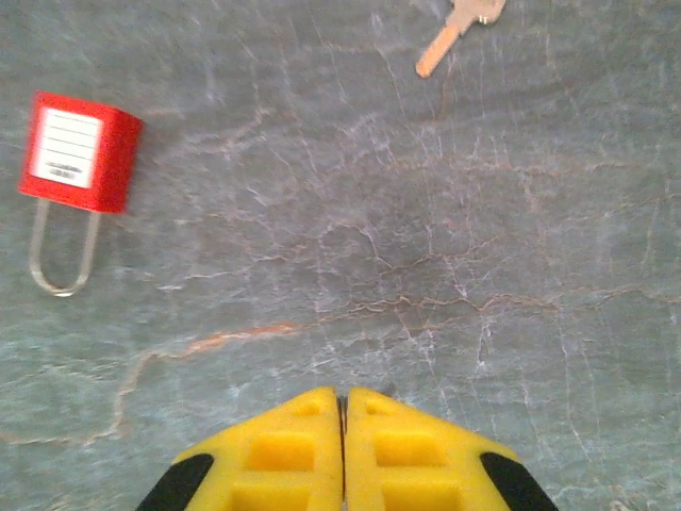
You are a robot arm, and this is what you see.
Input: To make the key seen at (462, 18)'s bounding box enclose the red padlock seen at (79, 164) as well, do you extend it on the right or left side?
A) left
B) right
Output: A
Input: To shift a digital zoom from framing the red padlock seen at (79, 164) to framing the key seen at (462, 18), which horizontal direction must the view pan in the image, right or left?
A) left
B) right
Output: B
